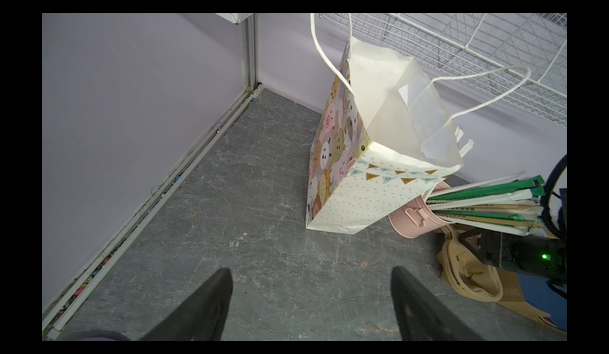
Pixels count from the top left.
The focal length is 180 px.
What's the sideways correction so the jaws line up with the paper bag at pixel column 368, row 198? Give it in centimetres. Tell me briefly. About 9.2 centimeters to the right.
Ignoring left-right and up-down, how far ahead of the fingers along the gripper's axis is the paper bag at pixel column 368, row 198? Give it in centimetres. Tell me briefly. Looks like 16.7 centimeters.
